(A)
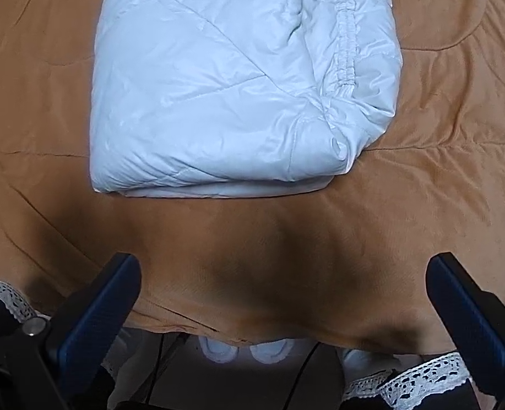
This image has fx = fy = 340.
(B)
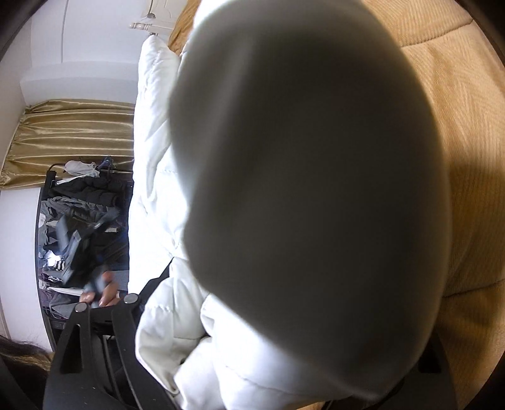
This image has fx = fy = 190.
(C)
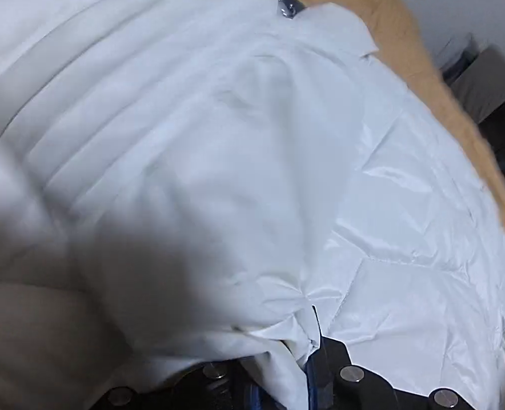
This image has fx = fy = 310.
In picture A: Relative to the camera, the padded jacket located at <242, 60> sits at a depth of 15.9 inches.
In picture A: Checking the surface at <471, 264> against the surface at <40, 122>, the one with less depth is the surface at <471, 264>.
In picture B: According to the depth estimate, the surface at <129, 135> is 61.7 inches from the camera.
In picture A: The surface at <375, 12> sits 16.4 inches from the camera.
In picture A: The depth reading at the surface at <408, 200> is 19.4 inches.
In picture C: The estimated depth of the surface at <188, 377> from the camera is 2.7 inches.
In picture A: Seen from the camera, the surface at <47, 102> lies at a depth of 23.9 inches.
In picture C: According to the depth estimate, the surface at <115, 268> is 3.4 inches from the camera.
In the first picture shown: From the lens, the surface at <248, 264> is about 20.4 inches away.
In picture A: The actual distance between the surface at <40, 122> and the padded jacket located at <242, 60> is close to 19.0 inches.
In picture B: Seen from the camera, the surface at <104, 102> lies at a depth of 54.6 inches.
